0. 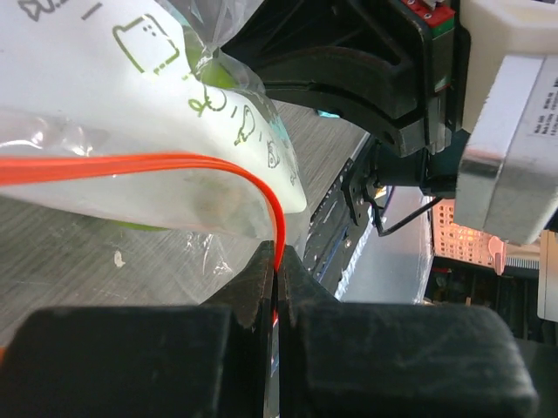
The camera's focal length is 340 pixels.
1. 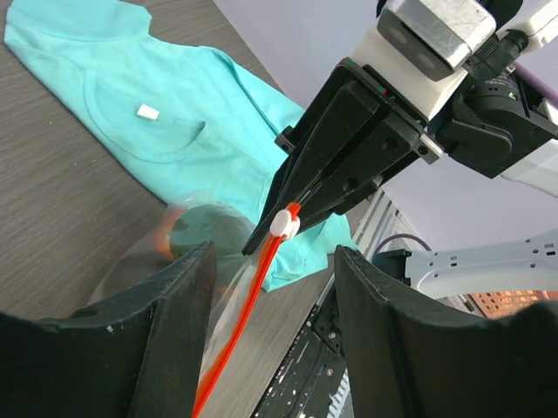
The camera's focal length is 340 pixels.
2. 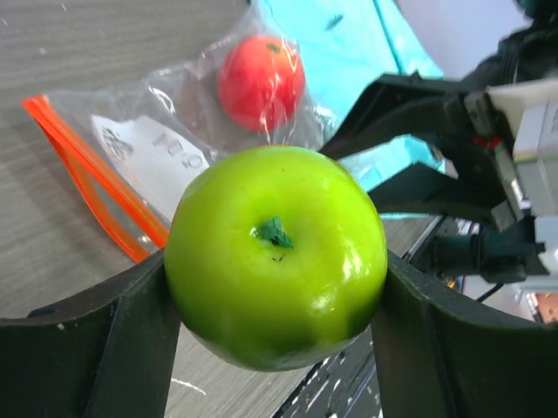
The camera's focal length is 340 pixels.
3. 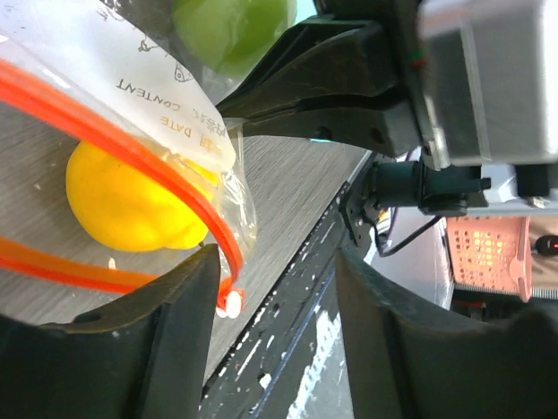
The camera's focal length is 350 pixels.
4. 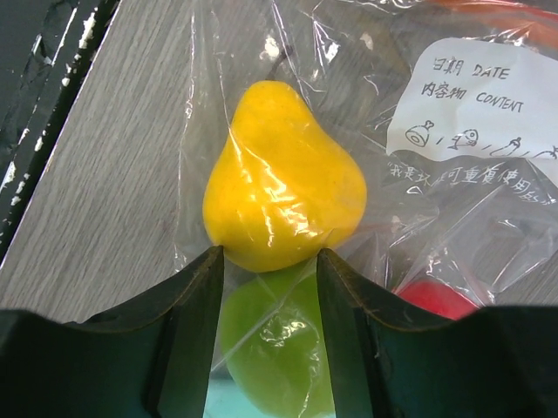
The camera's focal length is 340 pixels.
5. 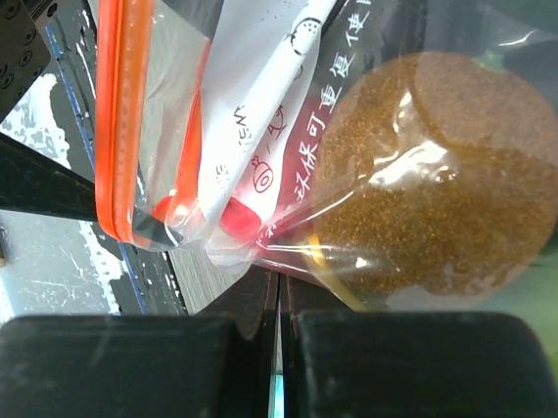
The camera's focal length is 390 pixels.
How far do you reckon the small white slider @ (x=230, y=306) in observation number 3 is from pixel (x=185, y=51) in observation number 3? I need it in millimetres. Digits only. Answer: 164
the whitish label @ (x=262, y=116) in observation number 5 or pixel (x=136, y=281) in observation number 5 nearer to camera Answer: whitish label @ (x=262, y=116) in observation number 5
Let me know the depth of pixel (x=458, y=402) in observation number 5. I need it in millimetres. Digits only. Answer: 30
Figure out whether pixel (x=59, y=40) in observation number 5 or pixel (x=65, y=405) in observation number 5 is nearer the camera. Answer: pixel (x=65, y=405) in observation number 5
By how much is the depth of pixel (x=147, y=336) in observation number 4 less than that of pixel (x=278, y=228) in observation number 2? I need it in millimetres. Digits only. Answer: 35
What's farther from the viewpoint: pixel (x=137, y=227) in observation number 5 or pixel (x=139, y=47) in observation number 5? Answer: pixel (x=137, y=227) in observation number 5
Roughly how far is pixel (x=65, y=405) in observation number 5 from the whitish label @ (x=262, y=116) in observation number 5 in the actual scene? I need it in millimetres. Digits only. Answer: 89
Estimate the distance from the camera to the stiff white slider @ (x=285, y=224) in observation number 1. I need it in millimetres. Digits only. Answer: 197
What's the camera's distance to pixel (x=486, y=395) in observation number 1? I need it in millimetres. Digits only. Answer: 42
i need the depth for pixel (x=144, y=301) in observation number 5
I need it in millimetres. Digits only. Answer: 367
